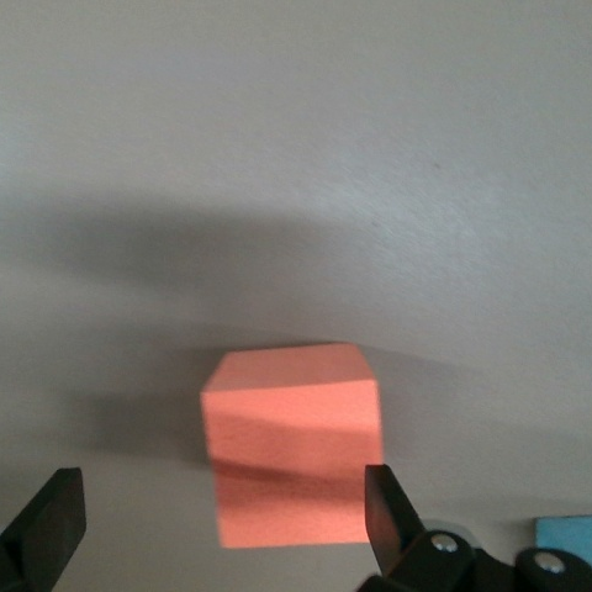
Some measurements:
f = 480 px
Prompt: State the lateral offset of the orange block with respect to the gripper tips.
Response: Right by 0.9in

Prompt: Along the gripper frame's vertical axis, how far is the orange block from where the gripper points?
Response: Up by 0.8in

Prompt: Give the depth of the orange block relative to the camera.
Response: 6.3in

